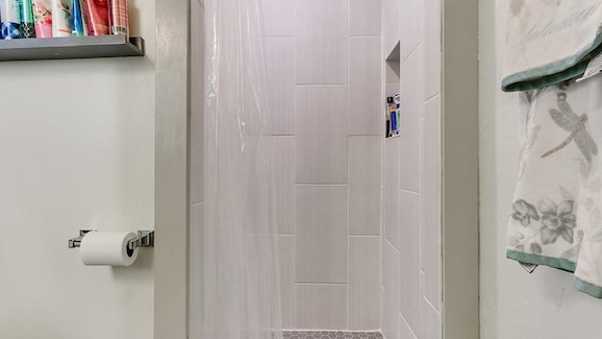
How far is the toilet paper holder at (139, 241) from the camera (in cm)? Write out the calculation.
Endpoints: (67, 242), (154, 243)
Real span ≈ 21.2 cm
Span in pixels = √((154 − 67)² + (243 − 242)²) = 87 px
Focal length ≈ 350 px
Depth = focal length × real span / span in pixels = 350 × 21.2 / 87 = 85.3 cm
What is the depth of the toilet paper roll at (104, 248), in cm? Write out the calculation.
Endpoints: (79, 247), (138, 249)
Real span ≈ 13.8 cm
Span in pixels = √((138 − 79)² + (249 − 247)²) = 59 px
Depth = focal length × real span / span in pixels = 350 × 13.8 / 59 = 81.9 cm
